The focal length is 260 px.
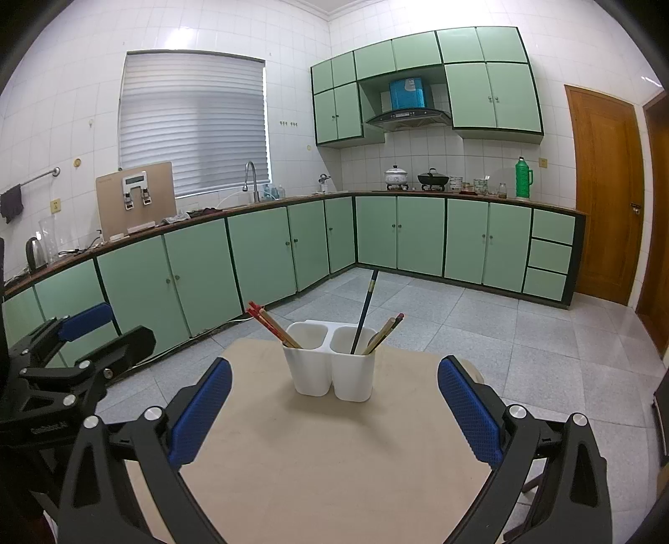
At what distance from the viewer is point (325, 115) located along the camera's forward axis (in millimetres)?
2380

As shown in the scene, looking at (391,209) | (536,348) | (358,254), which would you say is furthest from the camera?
(358,254)

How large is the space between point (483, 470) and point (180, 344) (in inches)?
64.92

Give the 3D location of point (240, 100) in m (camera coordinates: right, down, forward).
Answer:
(-0.857, -1.679, 1.788)

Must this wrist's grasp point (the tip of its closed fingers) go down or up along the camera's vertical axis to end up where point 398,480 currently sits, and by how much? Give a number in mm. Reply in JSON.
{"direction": "down", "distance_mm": 227}

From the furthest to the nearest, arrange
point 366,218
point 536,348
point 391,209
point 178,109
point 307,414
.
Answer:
point 366,218 → point 391,209 → point 178,109 → point 536,348 → point 307,414

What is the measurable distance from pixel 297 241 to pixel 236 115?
1.322 meters

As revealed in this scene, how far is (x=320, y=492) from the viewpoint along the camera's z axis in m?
0.258

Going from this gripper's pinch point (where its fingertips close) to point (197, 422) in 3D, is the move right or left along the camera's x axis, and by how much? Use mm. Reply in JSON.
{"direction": "left", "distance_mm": 53}

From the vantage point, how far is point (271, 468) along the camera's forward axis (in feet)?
0.964

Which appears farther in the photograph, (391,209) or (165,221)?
(391,209)

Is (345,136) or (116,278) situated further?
(345,136)

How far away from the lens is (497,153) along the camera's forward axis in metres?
1.823

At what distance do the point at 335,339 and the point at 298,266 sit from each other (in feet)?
5.433

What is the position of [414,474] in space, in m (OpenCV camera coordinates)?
(0.110, 0.259, 0.269)

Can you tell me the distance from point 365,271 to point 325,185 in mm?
1070

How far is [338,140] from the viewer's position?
7.941 ft

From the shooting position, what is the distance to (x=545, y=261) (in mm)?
1458

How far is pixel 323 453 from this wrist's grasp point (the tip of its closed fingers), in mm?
287

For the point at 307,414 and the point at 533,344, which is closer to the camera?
the point at 307,414

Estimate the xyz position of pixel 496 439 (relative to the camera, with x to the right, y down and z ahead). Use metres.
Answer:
(0.056, 0.054, 0.064)

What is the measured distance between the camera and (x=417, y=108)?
1.754 meters

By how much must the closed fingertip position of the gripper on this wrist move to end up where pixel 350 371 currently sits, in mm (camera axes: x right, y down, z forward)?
(23, 96, 250)

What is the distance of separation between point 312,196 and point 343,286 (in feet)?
2.694

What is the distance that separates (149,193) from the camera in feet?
3.993

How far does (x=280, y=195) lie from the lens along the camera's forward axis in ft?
7.629

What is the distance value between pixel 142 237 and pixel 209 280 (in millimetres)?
519
